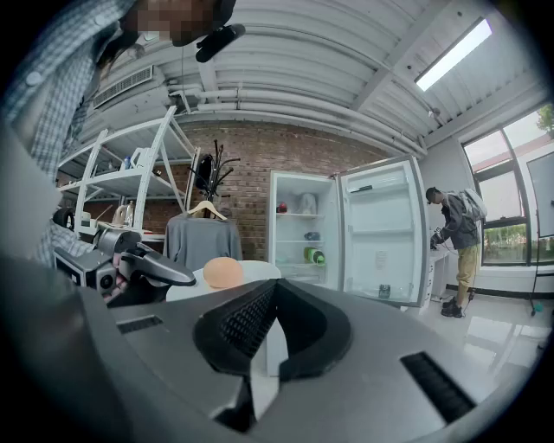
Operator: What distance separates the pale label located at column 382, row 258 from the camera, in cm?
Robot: Approximately 56.6 cm.
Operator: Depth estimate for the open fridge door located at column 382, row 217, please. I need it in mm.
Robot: Approximately 587 mm.
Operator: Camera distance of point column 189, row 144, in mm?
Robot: Approximately 1020 mm.
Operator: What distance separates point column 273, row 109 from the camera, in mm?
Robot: Approximately 1232 mm.
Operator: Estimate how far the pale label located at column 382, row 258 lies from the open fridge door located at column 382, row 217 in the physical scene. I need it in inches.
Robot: Approximately 8.4 in.
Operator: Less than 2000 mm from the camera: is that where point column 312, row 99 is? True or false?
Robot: True.
